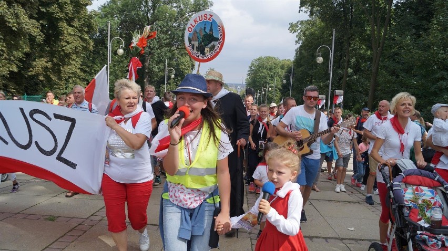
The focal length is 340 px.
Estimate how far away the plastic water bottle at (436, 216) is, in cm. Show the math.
Opposite edges: (437, 207), (435, 228)
Physical size ≈ 20.8 cm
Size in the image = √((437 - 435)² + (228 - 207)²) = 21 px
Distance = focal length · physical size / size in the image = 340 · 20.8 / 21 = 336.8 cm
